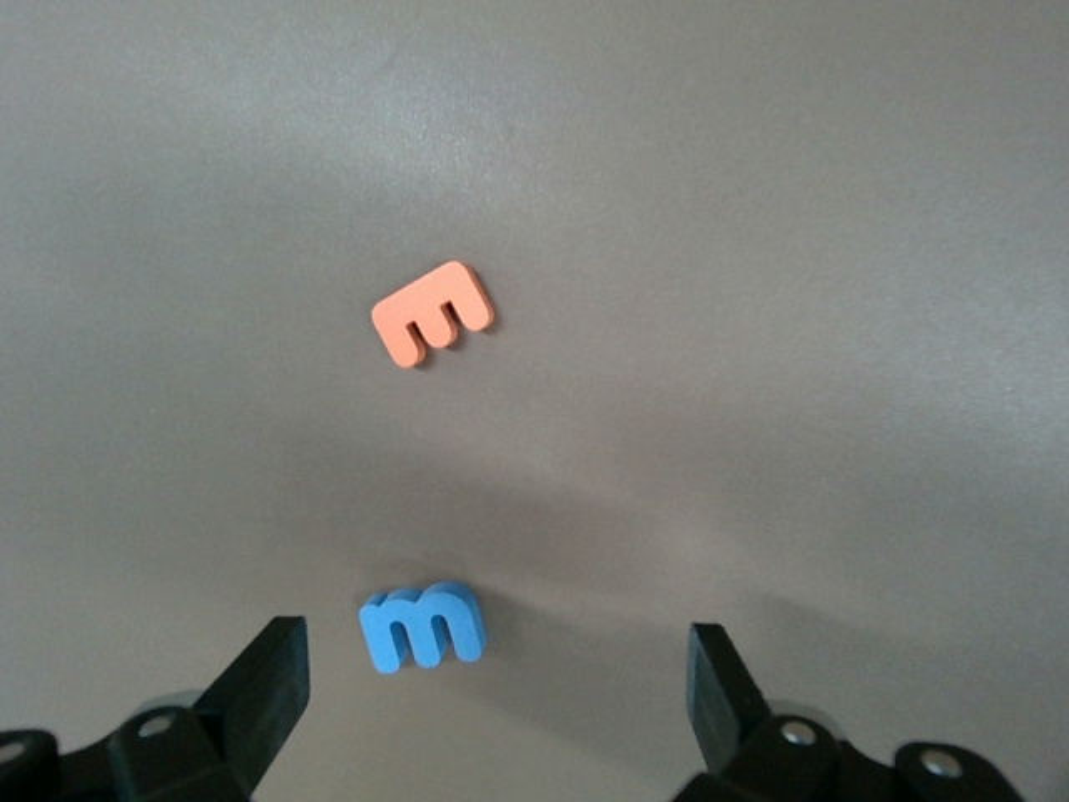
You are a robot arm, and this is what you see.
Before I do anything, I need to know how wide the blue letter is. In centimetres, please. about 2.5 cm
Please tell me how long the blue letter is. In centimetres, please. about 3.8 cm
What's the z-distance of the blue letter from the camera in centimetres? about 20.0 cm
